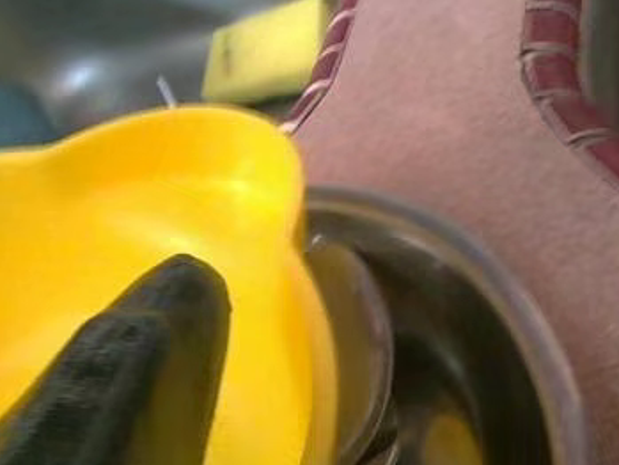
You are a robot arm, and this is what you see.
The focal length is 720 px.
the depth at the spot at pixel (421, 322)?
about 15.0 cm
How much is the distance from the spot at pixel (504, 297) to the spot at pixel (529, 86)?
about 9.4 cm
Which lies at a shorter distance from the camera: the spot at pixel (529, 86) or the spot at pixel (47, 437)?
the spot at pixel (47, 437)
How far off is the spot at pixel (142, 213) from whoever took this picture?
about 14.0 cm
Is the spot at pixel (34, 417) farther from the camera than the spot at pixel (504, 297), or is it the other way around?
the spot at pixel (504, 297)
